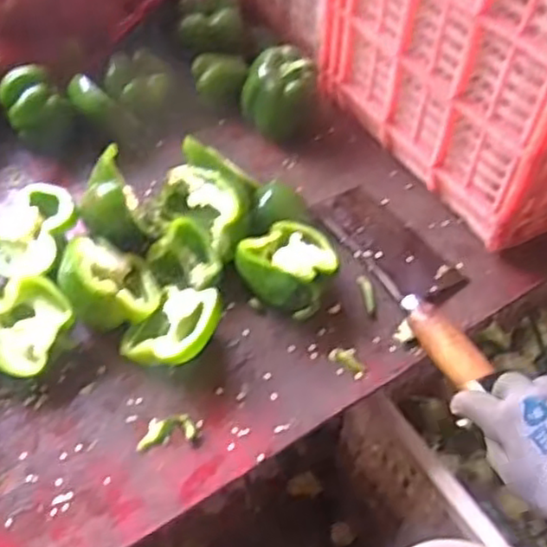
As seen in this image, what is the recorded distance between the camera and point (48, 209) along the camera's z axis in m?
0.64

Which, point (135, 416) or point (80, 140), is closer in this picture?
point (135, 416)

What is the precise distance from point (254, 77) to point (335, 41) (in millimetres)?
95

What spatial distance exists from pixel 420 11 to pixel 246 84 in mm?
205

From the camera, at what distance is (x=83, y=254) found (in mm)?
586

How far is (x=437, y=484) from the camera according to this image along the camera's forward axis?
62.5cm

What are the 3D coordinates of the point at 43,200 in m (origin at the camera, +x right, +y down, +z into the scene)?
(-0.218, -0.070, 0.646)

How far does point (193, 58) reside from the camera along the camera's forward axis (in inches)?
31.29

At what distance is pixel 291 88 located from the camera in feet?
2.42

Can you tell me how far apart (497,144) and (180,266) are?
0.993ft

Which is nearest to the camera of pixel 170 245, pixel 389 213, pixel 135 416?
pixel 135 416

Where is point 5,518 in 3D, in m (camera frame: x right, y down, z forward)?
(-0.199, 0.183, 0.499)

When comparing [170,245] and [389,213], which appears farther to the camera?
[389,213]

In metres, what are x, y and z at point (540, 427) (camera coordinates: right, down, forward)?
(0.166, 0.097, 0.448)

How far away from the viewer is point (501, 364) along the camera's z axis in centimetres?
81.9

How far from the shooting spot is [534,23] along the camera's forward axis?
57.4 cm

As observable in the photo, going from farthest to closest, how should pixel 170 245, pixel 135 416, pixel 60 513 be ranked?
pixel 170 245
pixel 135 416
pixel 60 513

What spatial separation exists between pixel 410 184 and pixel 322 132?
11.7cm

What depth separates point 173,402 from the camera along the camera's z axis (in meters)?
0.57

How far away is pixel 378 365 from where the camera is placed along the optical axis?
24.15 inches

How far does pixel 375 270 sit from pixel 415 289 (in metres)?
0.04

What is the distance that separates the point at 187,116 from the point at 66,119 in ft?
0.45
